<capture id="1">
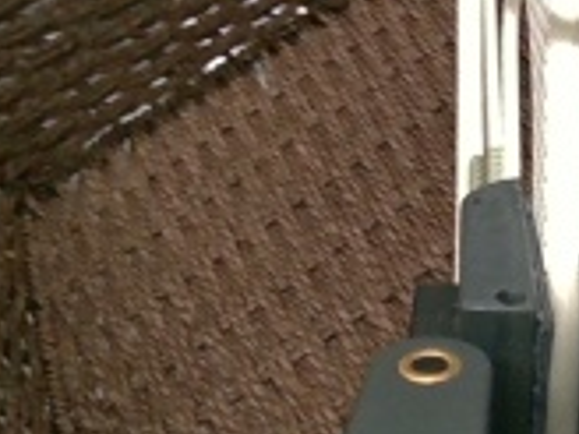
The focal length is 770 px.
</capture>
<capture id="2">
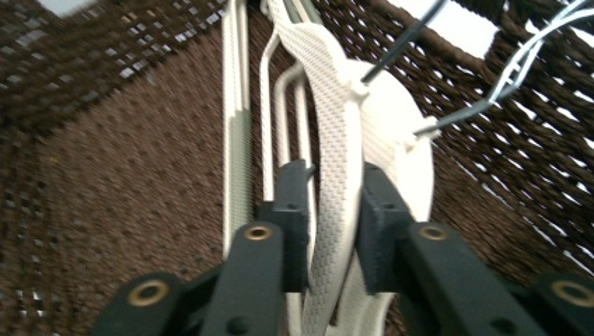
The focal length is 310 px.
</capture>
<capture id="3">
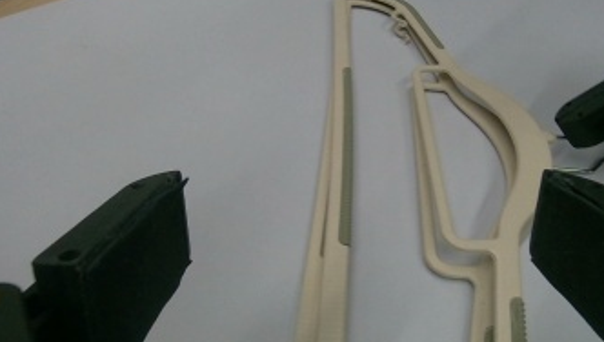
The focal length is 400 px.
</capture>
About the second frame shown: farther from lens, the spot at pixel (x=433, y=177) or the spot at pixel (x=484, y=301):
The spot at pixel (x=433, y=177).
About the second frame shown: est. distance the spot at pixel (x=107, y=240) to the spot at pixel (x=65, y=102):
133 mm.
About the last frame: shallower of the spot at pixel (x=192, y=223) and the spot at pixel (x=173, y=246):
The spot at pixel (x=173, y=246).
